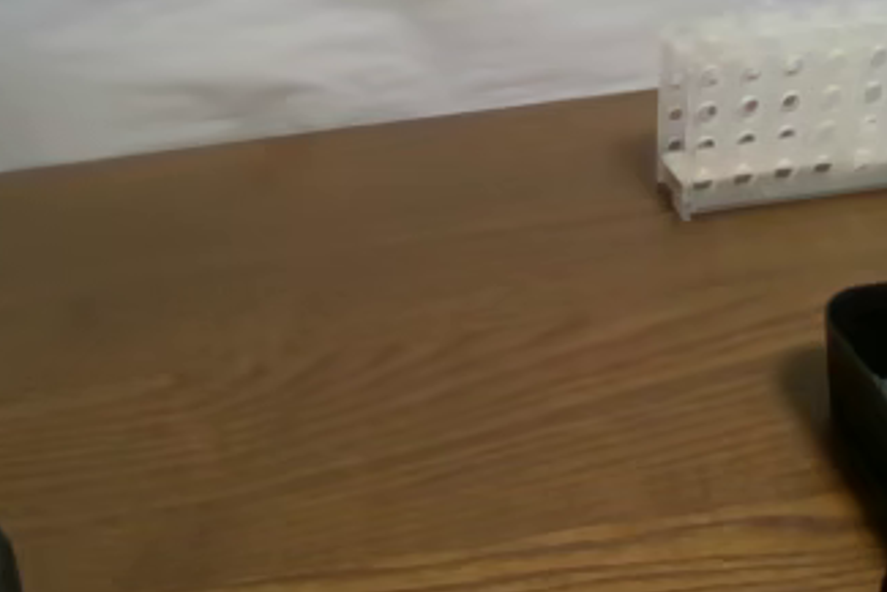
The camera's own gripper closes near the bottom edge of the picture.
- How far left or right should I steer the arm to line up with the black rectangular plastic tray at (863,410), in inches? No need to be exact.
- For the black rectangular plastic tray at (863,410): 6 in right.
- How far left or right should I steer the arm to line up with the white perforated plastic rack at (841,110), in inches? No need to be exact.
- For the white perforated plastic rack at (841,110): 8 in right.
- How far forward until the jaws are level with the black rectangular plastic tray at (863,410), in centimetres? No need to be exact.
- Roughly 18 cm ahead of the tips.
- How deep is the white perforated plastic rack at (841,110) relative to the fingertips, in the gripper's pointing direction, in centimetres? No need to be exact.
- That'd be 38 cm.
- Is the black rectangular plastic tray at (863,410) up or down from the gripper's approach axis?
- In the tool frame, the vertical direction toward the black rectangular plastic tray at (863,410) is down.
